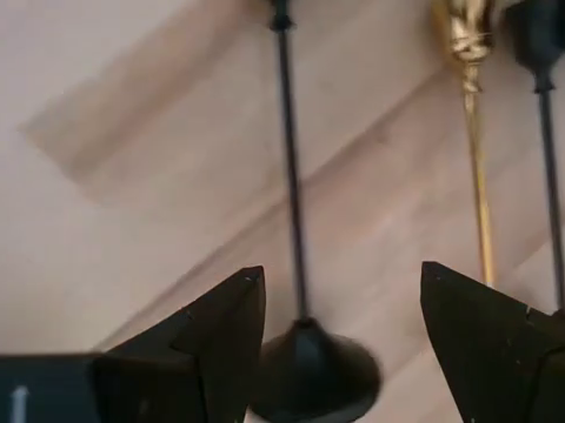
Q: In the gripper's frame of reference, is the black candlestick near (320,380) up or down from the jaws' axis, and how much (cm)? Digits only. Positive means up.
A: -7.1
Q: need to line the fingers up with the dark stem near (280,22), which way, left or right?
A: left
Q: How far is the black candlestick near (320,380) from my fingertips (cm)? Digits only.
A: 8.0
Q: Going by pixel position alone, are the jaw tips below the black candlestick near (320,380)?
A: No
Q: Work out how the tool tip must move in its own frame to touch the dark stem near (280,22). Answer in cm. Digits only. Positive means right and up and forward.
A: (-2.4, 7.8, 9.4)
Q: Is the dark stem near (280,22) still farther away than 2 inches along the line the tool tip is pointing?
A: Yes
